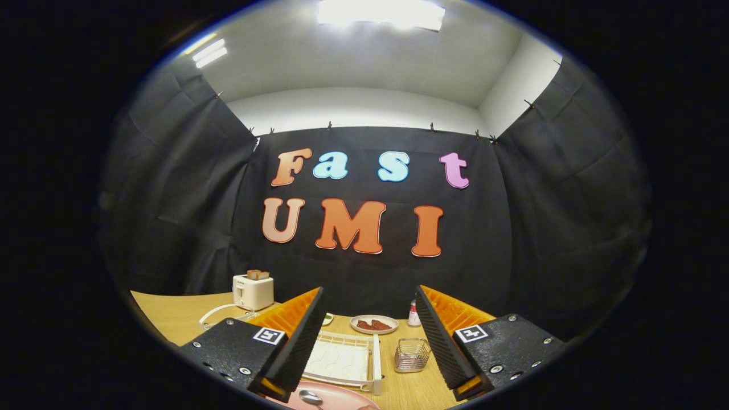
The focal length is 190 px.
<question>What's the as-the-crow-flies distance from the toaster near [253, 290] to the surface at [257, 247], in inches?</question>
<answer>18.0</answer>
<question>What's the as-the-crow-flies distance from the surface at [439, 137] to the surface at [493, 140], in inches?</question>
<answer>20.8</answer>
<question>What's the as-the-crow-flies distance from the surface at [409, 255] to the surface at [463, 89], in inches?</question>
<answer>105.3</answer>
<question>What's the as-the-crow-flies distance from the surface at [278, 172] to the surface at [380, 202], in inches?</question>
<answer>28.6</answer>
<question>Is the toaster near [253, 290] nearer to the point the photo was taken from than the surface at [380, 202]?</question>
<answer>yes</answer>
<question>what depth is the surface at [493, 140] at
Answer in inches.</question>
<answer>47.8</answer>
